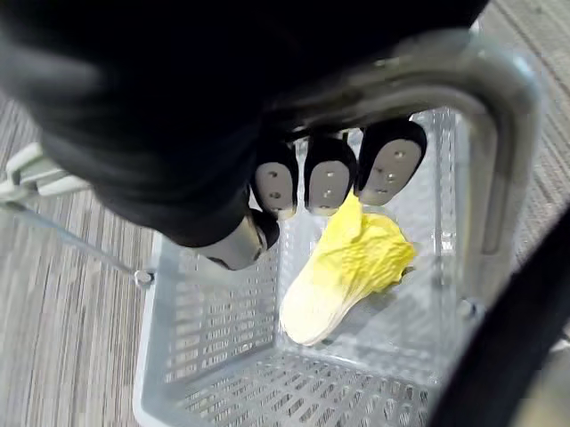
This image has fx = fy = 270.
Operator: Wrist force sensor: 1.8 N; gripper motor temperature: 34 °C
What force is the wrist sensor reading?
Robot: The wrist force sensor reads 1.8 N.
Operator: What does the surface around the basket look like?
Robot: A grey-brown, streaky surface
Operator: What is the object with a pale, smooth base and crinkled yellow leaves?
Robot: It looks like a piece of napa cabbage, possibly a toy one.
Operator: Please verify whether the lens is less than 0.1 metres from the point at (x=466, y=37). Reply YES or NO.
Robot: YES
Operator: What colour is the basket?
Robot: Light grey
